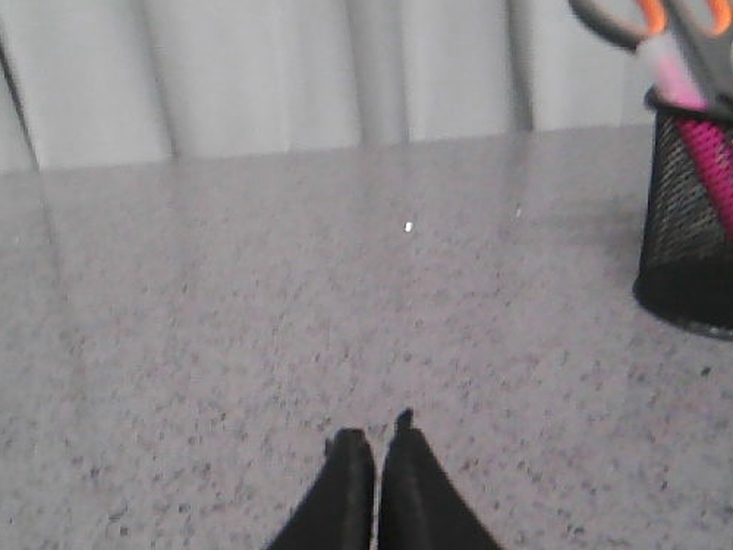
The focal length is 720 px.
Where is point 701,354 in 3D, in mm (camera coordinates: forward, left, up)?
(288, -134, -32)

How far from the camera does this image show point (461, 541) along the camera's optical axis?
0.076m

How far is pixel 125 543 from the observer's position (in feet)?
0.694

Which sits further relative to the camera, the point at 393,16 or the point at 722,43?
the point at 393,16

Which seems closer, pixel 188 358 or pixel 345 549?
pixel 345 549

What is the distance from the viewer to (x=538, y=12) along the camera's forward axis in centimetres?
58.9

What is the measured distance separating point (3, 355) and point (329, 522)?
0.279 m

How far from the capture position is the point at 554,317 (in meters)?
0.322

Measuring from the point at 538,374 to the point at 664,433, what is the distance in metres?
0.052

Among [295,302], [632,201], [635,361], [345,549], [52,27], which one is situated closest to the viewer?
[345,549]

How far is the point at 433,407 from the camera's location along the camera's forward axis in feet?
0.869

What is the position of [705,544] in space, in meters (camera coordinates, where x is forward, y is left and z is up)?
(0.199, -0.094, -0.075)

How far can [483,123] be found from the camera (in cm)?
62.2

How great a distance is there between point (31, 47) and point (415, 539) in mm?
572

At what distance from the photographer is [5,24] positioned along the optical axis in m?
0.541

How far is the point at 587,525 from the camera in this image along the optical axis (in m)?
0.208

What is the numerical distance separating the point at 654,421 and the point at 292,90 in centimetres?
42.1

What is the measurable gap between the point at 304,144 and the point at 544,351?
36.2 cm

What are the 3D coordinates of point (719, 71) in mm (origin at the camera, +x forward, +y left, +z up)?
(304, -149, 86)

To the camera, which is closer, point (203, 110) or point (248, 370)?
point (248, 370)

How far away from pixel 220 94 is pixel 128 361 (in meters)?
0.340

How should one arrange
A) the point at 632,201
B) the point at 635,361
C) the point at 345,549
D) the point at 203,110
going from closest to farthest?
1. the point at 345,549
2. the point at 635,361
3. the point at 632,201
4. the point at 203,110

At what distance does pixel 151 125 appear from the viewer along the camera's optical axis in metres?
0.585
